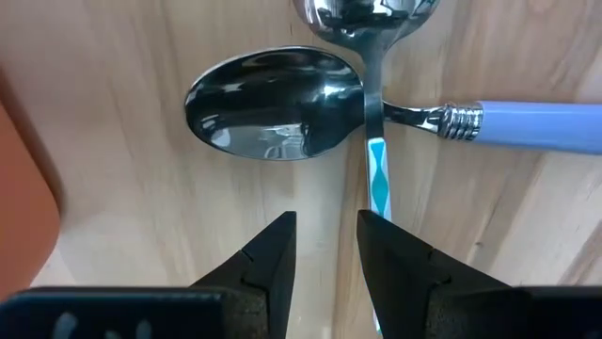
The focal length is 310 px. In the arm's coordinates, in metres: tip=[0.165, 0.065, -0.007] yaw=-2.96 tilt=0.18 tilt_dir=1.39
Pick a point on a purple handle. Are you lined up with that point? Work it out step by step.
Purple handle: at (552, 126)
Going straight down, the gripper lands at: (331, 215)
Offset right in the image ≈ 0.062 m
Offset up in the image ≈ 0.039 m
Image right, in the arm's axes = (cos(yaw), sin(yaw)) = (cos(-2.96), sin(-2.96)) = (-0.984, -0.181)
Image up, in the arm's axes = (-sin(yaw), cos(yaw)) = (0.181, -0.984)
Move = offset right * image right + offset up * image up = 0.062 * (-0.984, -0.181) + 0.039 * (0.181, -0.984) = (-0.054, -0.050) m
Goal = tip + move = (0.165, 0.065) + (-0.054, -0.050) = (0.111, 0.015) m
Length of the move = sqrt((-0.054)^2 + (-0.050)^2) = 0.074 m
Lined up (within 0.02 m)? 0.074 >= 0.02, so no
